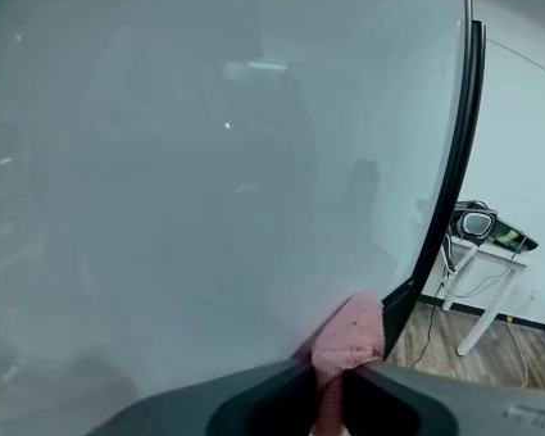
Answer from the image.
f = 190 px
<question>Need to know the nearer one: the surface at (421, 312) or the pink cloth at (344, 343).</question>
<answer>the pink cloth at (344, 343)</answer>
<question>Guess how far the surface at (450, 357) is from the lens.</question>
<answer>around 65.0 centimeters</answer>
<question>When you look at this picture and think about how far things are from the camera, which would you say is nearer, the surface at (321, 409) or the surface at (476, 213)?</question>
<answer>the surface at (321, 409)</answer>
